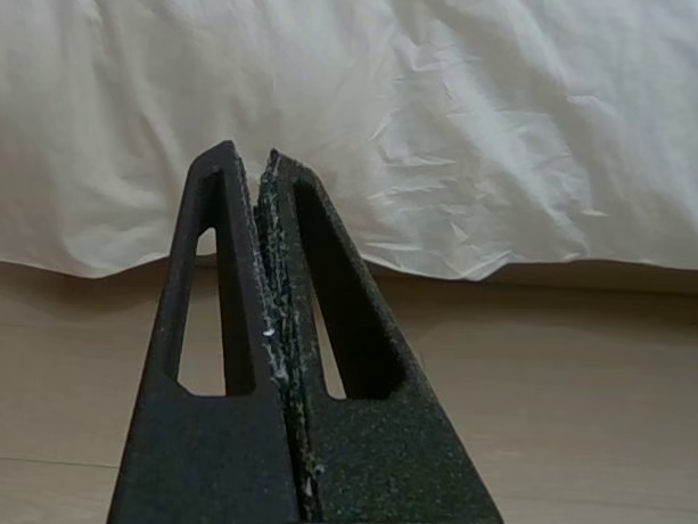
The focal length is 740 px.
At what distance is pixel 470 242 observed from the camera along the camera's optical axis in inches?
31.87

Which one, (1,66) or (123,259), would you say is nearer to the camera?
(1,66)

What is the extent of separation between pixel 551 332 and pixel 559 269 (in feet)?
0.289

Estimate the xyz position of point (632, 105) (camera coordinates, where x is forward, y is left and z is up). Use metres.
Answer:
(0.741, -0.261, 0.149)

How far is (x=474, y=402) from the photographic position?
945 mm

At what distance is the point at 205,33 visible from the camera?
2.221 ft

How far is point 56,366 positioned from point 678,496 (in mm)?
726

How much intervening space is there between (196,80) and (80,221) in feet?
0.724

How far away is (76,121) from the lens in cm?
72.7

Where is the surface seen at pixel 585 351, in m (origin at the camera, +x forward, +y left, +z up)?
(1.026, -0.295, -0.111)

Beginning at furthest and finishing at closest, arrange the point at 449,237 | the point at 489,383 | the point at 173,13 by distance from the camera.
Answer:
the point at 489,383 > the point at 449,237 > the point at 173,13

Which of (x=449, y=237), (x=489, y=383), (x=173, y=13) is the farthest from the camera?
(x=489, y=383)

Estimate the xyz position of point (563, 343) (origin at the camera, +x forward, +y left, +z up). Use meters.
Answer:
(1.030, -0.269, -0.102)

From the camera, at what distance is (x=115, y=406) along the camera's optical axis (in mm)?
854

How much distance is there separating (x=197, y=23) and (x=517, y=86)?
0.311m

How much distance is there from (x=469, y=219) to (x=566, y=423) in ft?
1.012

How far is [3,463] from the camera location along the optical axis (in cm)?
77.9

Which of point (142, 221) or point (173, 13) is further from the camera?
point (142, 221)

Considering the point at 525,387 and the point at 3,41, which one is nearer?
the point at 3,41

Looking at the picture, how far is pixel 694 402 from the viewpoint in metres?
0.994

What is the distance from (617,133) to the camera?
753 mm

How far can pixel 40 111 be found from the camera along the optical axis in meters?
0.715

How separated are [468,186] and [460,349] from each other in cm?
29.6
